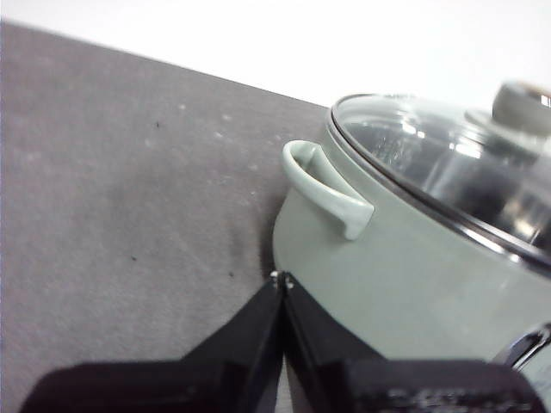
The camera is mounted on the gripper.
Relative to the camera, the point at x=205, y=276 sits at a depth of 301mm.
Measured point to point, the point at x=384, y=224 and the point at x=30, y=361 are 205mm apart.
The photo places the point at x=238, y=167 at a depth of 460mm.
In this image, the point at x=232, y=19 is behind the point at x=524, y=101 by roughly 442mm.
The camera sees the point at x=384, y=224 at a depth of 216mm.
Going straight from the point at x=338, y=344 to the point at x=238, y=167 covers 388mm.
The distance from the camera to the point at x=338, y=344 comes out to 84mm.
